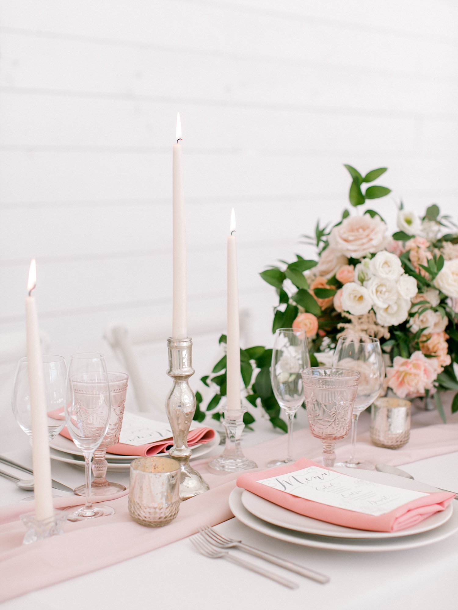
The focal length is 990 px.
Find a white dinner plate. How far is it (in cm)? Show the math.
Position in the image: (339, 530)
Edge pixels: (249, 511), (452, 508)
Apparent size = √((452 − 249)² + (511 − 508)²) = 203 px
Physical size ≈ 24.3 cm
Depth = focal length × physical size / apparent size = 990 × 24.3 / 203 = 118.5 cm
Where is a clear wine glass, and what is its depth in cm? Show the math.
Position in the image: (87, 418)
Edge pixels: (87, 353), (89, 518)
Apparent size = √((89 − 87)² + (518 − 353)²) = 165 px
Physical size ≈ 21.0 cm
Depth = focal length × physical size / apparent size = 990 × 21.0 / 165 = 126.0 cm
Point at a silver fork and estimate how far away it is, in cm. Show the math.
Position in the image: (260, 554)
Edge pixels: (198, 530), (328, 581)
Apparent size = √((328 − 198)² + (581 − 530)²) = 140 px
Physical size ≈ 16.2 cm
Depth = focal length × physical size / apparent size = 990 × 16.2 / 140 = 114.6 cm
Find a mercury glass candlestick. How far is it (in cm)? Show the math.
Position in the image: (182, 414)
Edge pixels: (176, 339), (187, 498)
Apparent size = √((187 − 176)² + (498 − 339)²) = 159 px
Physical size ≈ 21.3 cm
Depth = focal length × physical size / apparent size = 990 × 21.3 / 159 = 132.6 cm
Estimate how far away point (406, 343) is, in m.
1.741
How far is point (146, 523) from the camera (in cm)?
121.3
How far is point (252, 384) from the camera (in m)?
1.774
